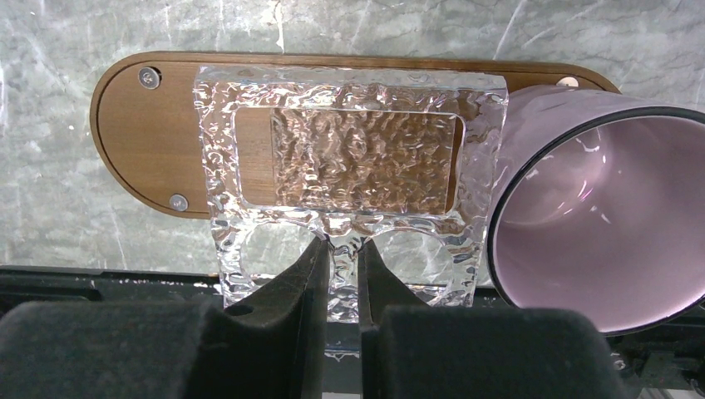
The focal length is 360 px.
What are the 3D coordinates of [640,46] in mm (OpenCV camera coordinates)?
(156, -84, 198)

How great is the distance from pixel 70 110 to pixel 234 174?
18.9 cm

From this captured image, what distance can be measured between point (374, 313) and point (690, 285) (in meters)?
0.135

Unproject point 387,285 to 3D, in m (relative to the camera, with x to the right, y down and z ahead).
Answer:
(0.007, 0.022, 0.091)

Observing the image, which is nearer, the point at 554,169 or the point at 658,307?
the point at 658,307

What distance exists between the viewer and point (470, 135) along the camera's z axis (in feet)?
0.382

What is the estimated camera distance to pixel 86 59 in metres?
0.220

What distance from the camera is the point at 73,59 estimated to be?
221 millimetres

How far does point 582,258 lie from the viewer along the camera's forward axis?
0.171 meters

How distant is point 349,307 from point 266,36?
0.160 meters

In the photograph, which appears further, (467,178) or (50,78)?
(50,78)

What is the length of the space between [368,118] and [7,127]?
275 mm

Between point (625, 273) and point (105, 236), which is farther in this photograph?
point (105, 236)

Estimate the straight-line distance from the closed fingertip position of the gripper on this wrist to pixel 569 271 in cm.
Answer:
10.5

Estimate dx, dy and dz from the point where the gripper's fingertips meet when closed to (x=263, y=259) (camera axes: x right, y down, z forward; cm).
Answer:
(-6.7, 2.8, 12.5)

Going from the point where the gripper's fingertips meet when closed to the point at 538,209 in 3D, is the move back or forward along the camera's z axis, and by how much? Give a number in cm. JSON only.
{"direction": "forward", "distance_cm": 5.6}

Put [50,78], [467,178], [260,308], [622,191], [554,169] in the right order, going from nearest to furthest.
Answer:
[260,308] → [467,178] → [622,191] → [554,169] → [50,78]

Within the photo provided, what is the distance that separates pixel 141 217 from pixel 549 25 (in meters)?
0.298

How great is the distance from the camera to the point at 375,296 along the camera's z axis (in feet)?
0.272

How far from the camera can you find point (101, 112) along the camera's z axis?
206mm

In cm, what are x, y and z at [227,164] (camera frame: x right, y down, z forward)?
(-4.6, -1.2, 12.6)

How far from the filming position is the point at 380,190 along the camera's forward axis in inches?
5.01

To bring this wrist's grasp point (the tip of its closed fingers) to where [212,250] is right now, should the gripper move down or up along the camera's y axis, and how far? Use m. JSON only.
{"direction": "down", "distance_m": 0.022}

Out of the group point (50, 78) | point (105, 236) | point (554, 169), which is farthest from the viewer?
point (105, 236)

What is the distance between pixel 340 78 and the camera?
11.7cm

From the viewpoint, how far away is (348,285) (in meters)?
0.142
